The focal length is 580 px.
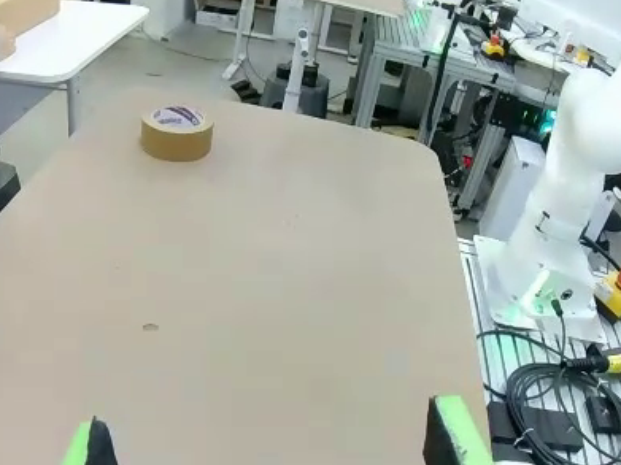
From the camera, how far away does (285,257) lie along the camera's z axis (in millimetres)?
696

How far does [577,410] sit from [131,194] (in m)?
0.724

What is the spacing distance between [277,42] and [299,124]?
3.627 m

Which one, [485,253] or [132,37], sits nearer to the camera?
[485,253]

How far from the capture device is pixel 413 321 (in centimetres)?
65.1

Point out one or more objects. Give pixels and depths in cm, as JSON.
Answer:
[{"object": "tape roll", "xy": [177, 132], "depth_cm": 81.0}]

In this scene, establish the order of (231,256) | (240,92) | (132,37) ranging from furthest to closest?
(132,37), (240,92), (231,256)

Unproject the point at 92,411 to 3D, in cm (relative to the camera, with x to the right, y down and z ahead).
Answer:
(-18.7, 15.7, 46.1)

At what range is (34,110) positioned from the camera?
2.697m

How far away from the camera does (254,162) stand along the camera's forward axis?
867 mm

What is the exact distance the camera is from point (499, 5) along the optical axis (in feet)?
8.937

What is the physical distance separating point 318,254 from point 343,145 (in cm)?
31.9

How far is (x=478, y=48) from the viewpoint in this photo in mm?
2438

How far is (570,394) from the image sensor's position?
0.811 meters

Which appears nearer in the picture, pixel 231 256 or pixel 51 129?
pixel 231 256

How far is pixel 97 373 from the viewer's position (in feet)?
1.624

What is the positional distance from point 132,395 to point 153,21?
4.031 meters

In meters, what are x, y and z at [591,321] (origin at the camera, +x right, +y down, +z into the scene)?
(0.508, 0.152, 0.942)
